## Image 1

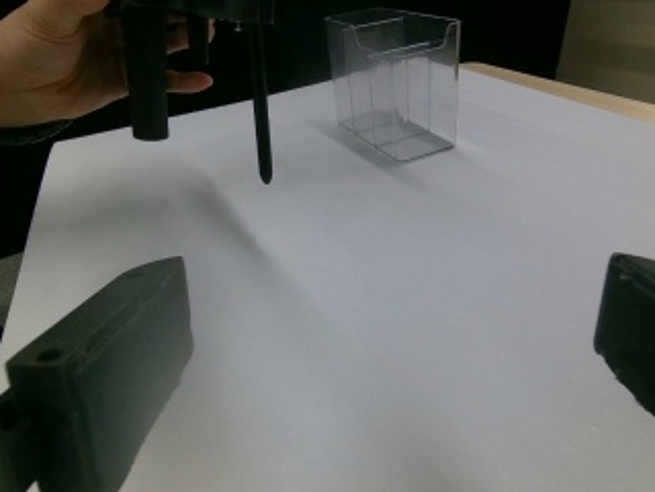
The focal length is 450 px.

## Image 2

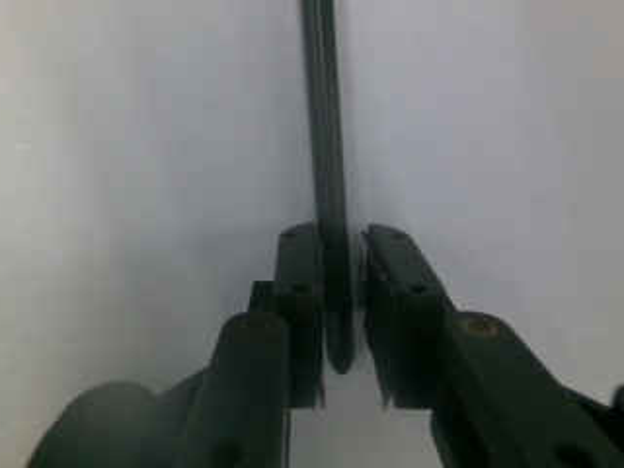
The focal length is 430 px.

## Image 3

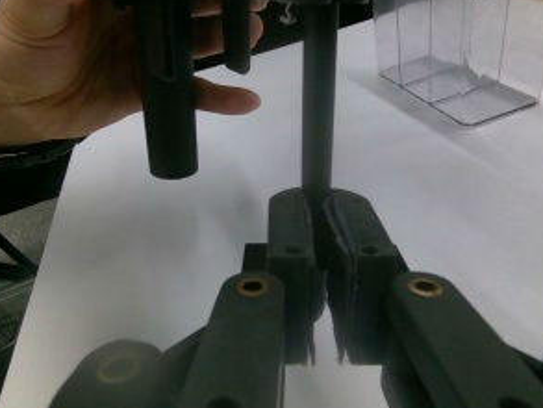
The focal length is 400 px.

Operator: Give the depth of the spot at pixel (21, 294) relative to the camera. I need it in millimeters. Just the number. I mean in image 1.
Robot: 287
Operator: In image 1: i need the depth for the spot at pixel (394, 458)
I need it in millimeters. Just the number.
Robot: 164
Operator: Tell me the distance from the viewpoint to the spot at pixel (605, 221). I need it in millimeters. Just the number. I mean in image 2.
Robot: 106
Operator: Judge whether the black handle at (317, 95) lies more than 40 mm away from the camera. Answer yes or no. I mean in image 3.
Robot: Yes.
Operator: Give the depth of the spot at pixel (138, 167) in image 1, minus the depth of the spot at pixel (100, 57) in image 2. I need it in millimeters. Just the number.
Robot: 334
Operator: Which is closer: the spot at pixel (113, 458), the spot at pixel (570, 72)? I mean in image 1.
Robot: spot at pixel (113, 458)
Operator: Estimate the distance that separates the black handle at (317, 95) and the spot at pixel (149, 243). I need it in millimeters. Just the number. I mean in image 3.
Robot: 192
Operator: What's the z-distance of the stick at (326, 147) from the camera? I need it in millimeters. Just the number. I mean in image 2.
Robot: 99
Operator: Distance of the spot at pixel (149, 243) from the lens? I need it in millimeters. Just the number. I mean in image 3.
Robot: 246
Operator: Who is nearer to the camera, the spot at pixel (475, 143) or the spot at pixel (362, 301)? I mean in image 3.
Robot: spot at pixel (362, 301)
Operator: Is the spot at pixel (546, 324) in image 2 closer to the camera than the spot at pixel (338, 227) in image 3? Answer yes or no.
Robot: No.
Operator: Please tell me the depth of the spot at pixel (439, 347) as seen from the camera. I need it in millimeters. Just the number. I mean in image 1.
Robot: 202
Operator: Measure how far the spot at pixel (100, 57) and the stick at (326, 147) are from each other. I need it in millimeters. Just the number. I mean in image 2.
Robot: 59
